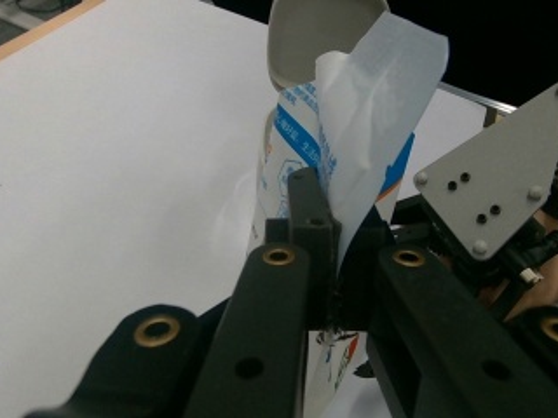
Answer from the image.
1. depth of the point at (x=84, y=148)
Options: 36 centimetres | 22 centimetres
36 centimetres
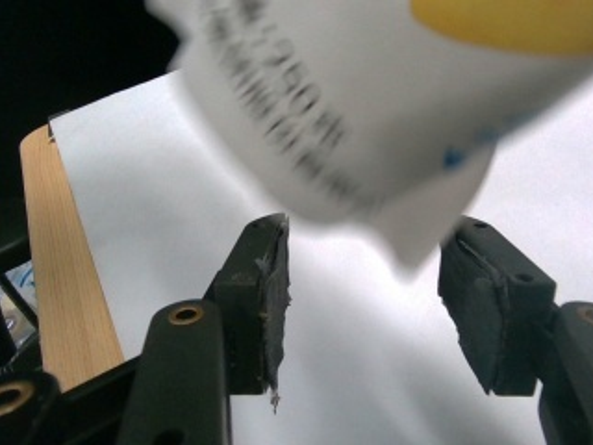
2. depth of the point at (x=91, y=299)
Options: 13 centimetres | 39 centimetres | 22 centimetres | 69 centimetres
22 centimetres
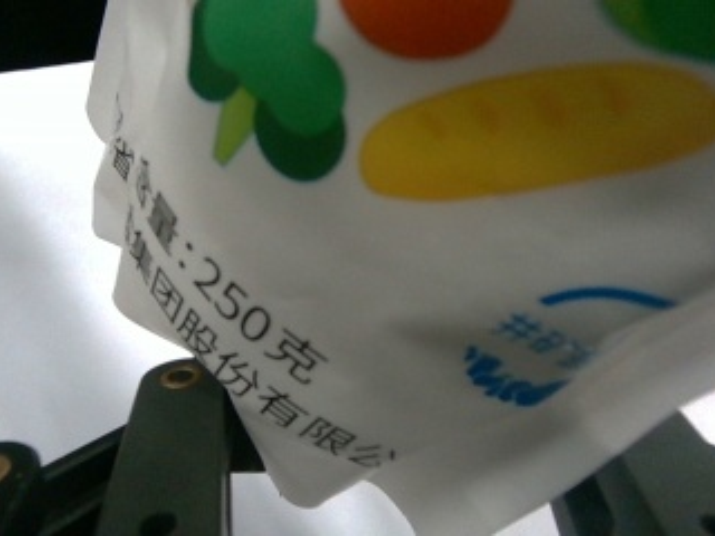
3. depth of the point at (x=63, y=148)
Options: 11 centimetres | 24 centimetres | 50 centimetres | 105 centimetres
24 centimetres
